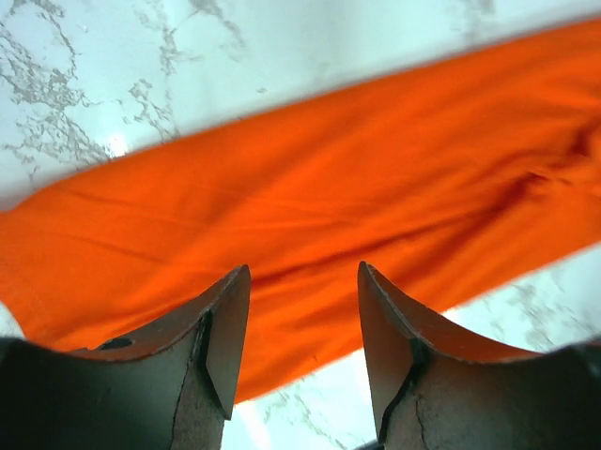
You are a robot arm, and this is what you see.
Pixel 162,239 is how far from the camera, in centimetres?

24.3

Depth check: is pixel 84,62 in front of pixel 509,290 from the camera's point of view?

Yes.

Tell me the distance from the viewpoint to pixel 230,303. (Unit: centimetres)

10.9

Guess how far pixel 221,209 is from the lens. (Unit: centimetres)

24.6

Which is farther out, pixel 557,98 or pixel 324,397?

pixel 324,397

what's the real distance pixel 230,303 to pixel 162,239
(Unit: centimetres)

15.2

